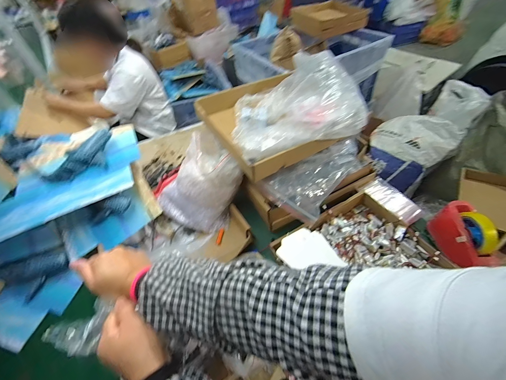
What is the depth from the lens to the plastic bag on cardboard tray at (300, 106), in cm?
68.9
